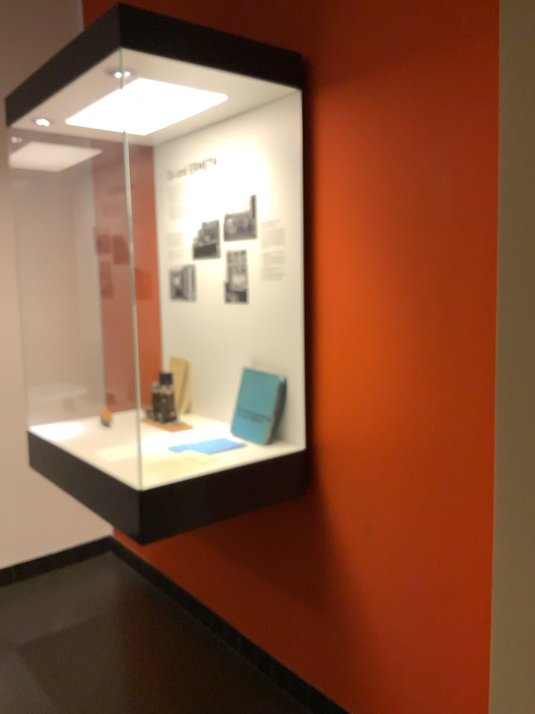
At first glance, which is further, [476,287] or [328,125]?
[328,125]

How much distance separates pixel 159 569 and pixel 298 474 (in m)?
1.24

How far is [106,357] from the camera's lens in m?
3.15

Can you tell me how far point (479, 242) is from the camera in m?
1.40

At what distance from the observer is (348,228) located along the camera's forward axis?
5.65ft

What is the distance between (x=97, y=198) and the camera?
300 cm

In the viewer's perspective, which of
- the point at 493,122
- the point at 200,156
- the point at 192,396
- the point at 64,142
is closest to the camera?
the point at 493,122

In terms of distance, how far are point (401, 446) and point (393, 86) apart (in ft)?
3.10

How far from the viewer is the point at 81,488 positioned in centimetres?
191

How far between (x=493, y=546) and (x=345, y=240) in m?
0.90

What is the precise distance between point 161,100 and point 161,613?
206 centimetres

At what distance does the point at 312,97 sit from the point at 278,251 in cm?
46

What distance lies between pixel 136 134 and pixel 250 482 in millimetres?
1401

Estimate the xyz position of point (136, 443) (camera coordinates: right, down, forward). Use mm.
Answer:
(-426, 309, 1981)

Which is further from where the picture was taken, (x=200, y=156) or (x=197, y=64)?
(x=200, y=156)

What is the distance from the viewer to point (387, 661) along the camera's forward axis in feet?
5.71

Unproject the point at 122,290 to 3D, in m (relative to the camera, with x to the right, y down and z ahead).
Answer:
(-0.70, -0.29, 2.96)

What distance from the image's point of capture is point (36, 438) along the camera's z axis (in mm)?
2125

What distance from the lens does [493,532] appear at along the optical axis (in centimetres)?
130

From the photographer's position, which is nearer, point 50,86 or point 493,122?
point 493,122

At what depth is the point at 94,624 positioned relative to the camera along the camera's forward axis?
2.56m

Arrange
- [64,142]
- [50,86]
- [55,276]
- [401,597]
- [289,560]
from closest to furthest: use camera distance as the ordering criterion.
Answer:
[401,597]
[50,86]
[289,560]
[64,142]
[55,276]

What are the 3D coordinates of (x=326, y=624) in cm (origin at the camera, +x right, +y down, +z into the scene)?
(19, 88, 193)
